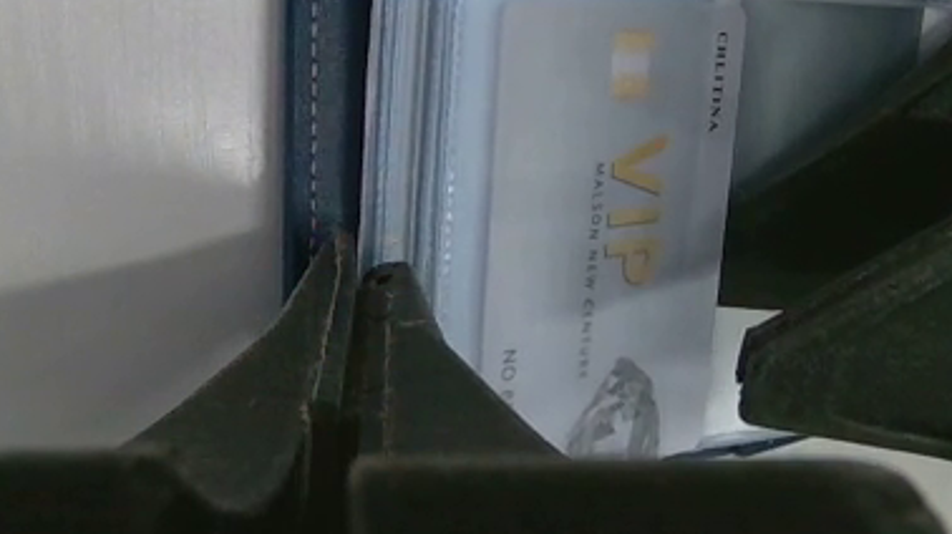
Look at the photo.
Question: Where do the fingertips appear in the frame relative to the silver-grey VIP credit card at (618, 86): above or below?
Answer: below

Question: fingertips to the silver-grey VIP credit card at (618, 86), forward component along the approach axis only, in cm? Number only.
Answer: 3.4

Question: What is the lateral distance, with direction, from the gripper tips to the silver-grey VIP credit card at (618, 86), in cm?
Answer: right 3.9

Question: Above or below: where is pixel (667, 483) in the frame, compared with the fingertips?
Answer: below

